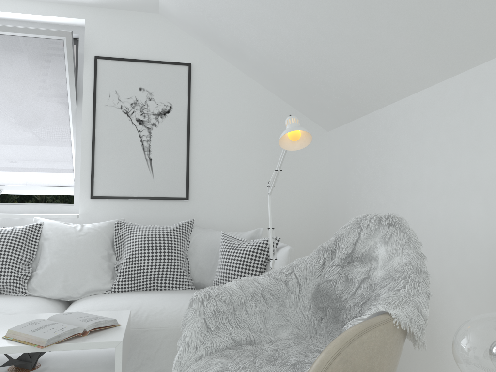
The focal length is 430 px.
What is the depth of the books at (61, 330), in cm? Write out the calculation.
Opposite edges: (3, 337), (120, 324)
Actual size ≈ 44.0 cm
Apparent size = √((120 - 3)² + (337 - 324)²) = 118 px
Depth = focal length × actual size / apparent size = 430 × 44.0 / 118 = 160.3 cm
